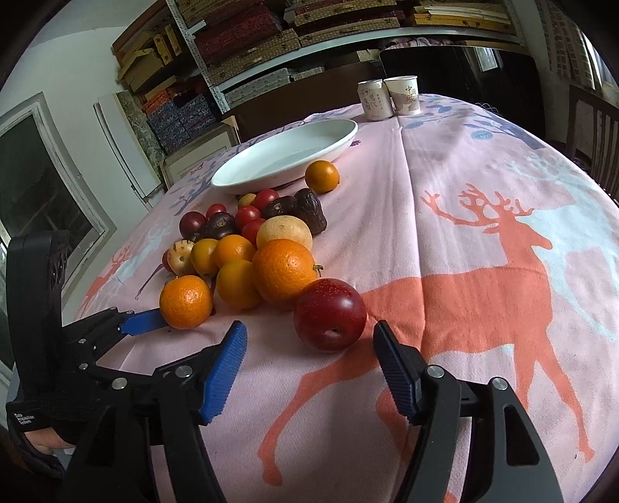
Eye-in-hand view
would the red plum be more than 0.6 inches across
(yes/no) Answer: yes
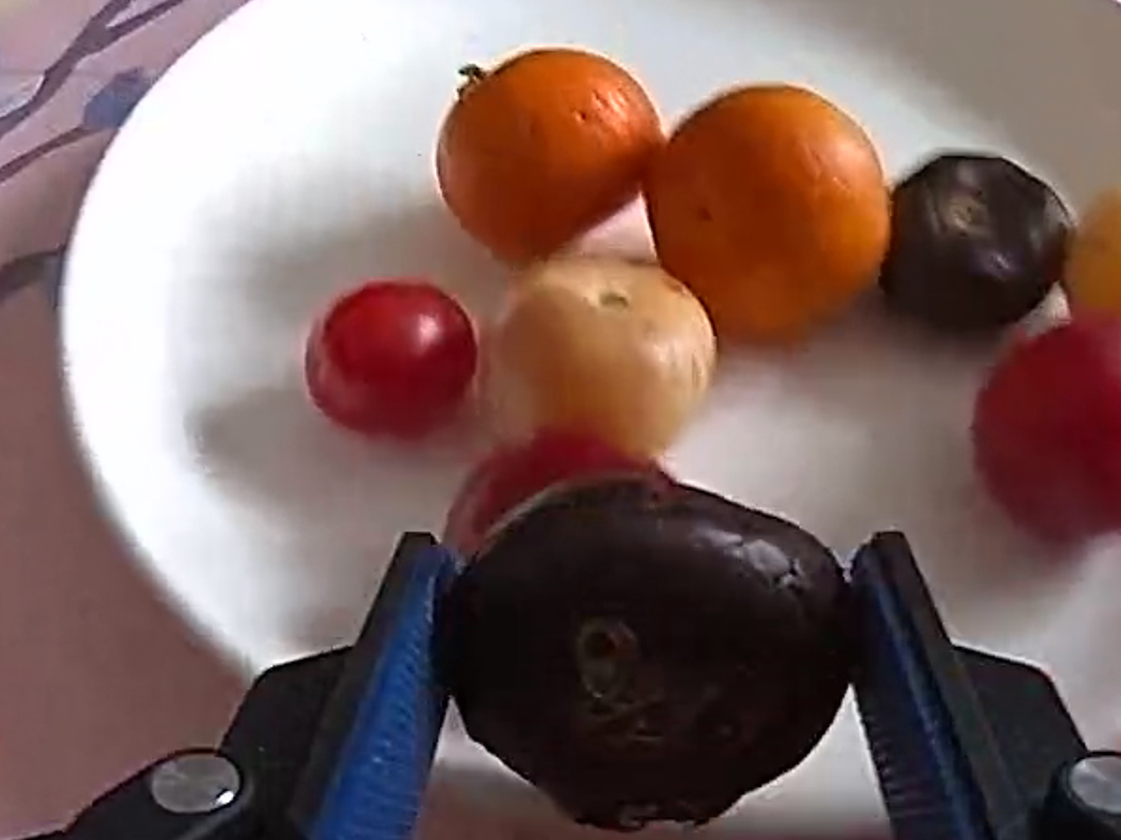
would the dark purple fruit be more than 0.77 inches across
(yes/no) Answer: yes
